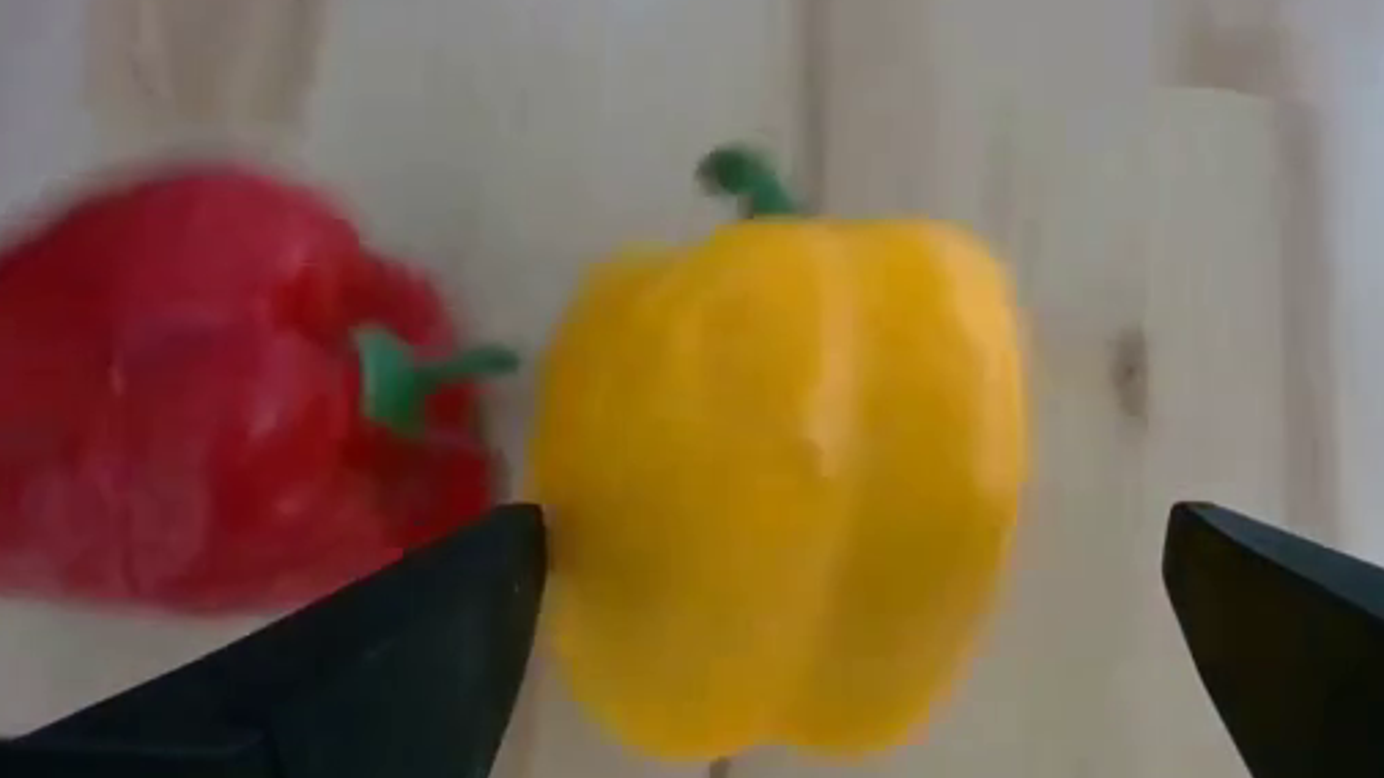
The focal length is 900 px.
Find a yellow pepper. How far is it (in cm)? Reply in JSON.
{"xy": [782, 516], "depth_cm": 10.4}
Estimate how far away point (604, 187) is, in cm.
18.1
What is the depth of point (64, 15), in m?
0.173
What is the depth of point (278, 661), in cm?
6.8
